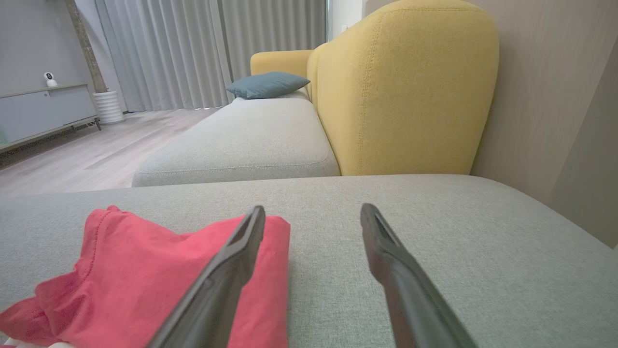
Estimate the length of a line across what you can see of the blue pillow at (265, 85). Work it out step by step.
Actual span ≈ 54.6 cm
Opposite edges: (231, 92), (305, 78)
Span in pixels = √((305 - 231)² + (92 - 78)²) = 75 px
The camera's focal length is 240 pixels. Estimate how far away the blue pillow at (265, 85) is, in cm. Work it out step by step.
Distance from the camera = focal length · actual span / span in pixels = 240 · 54.6 / 75 = 174.7 cm
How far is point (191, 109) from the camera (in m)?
3.557
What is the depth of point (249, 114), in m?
1.014
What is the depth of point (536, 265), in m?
0.233
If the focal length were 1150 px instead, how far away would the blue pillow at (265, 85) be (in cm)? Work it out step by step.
Distance from the camera = focal length · actual span / span in pixels = 1150 · 54.6 / 75 = 837.2 cm
